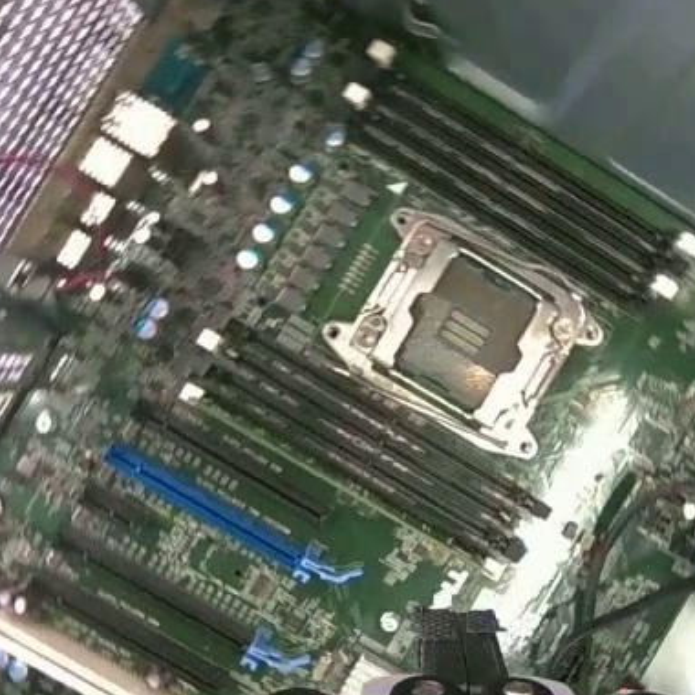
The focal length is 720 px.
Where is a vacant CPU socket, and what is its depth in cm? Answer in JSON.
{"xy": [472, 319], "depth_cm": 30.7}
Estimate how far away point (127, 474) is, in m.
0.300
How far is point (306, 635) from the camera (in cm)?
30.5
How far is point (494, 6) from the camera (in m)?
0.248
